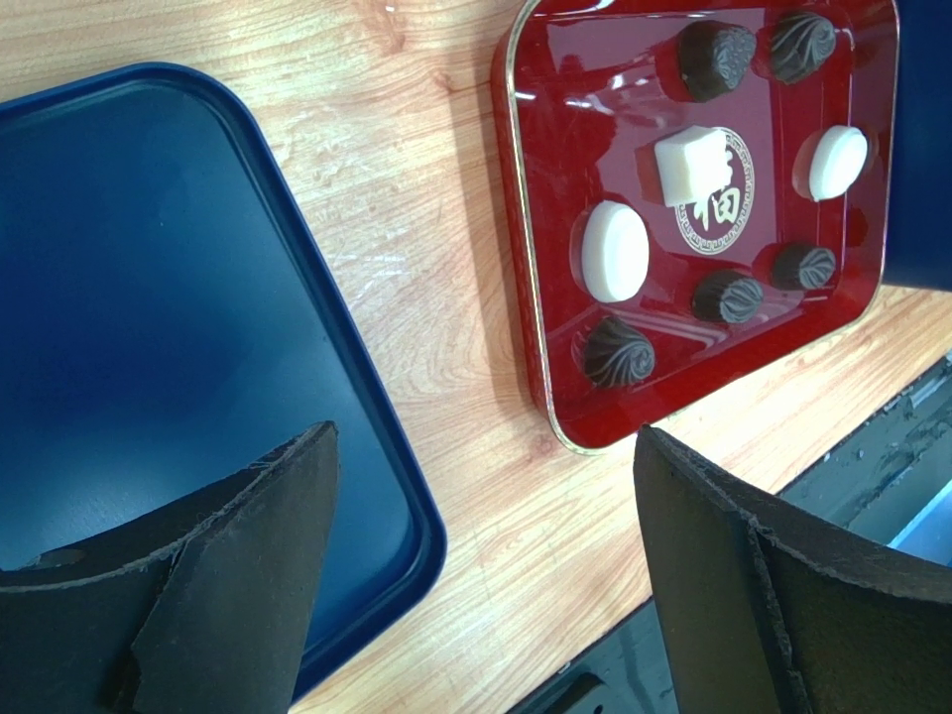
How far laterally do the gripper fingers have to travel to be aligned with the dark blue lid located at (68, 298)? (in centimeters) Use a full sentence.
The lateral offset of the dark blue lid located at (68, 298) from the gripper fingertips is 10.6 cm left.
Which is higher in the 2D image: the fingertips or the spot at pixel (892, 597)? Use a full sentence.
In the 2D image, the fingertips appear higher than the spot at pixel (892, 597).
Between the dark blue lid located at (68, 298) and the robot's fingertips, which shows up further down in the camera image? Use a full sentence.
In the camera image, the robot's fingertips appear further down.
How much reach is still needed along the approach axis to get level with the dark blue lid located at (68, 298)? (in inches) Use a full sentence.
The axial distance from the jaws to the dark blue lid located at (68, 298) is 1.3 in.
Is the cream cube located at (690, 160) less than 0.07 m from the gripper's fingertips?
no
